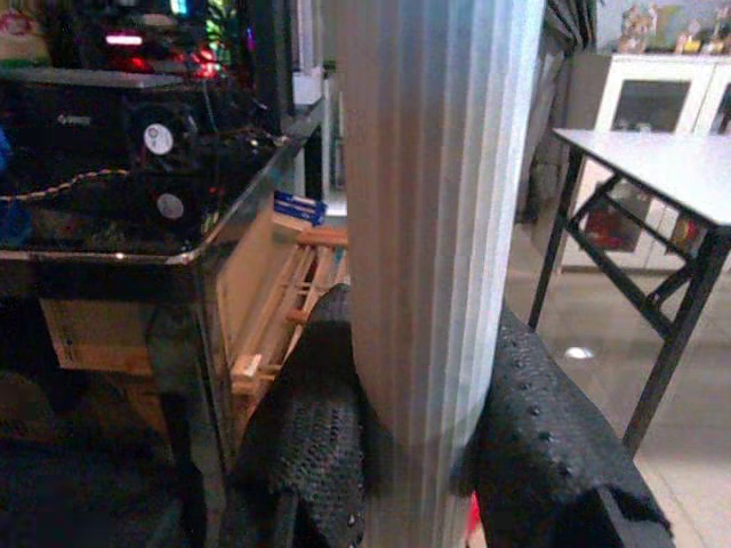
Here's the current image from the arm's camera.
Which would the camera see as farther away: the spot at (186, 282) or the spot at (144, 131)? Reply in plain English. The spot at (144, 131) lies farther out.
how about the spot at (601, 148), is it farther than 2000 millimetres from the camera No.
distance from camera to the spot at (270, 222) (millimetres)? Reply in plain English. Roughly 1076 millimetres.
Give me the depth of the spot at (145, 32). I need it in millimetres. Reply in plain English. Looks like 1076 millimetres.
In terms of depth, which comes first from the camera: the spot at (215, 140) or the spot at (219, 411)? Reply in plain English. The spot at (219, 411), I think.
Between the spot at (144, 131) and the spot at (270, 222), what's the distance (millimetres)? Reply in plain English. roughly 343 millimetres
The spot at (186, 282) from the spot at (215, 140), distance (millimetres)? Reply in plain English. Straight line: 559 millimetres.
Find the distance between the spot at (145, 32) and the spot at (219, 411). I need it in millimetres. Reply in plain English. roughly 907 millimetres
